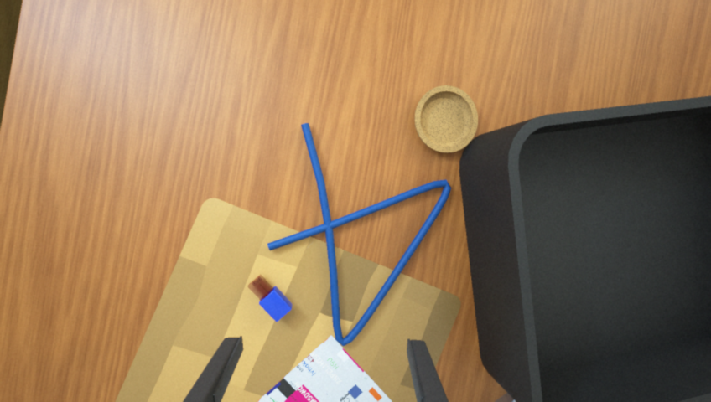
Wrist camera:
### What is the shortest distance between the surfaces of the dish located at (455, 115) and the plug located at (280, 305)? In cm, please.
16.6 centimeters

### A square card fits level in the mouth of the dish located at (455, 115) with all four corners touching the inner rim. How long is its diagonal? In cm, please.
4.6 centimeters

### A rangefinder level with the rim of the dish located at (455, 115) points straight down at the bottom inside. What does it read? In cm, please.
0.7 centimeters

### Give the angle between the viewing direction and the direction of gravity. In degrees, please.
9 deg

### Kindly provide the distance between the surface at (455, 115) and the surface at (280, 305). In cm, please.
21.0 centimeters

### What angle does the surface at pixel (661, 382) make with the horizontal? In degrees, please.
90 deg

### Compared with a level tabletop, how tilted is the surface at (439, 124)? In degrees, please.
0 deg

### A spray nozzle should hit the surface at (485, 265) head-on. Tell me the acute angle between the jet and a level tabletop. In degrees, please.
0 deg

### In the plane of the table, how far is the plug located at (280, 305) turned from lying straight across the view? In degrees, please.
50 deg

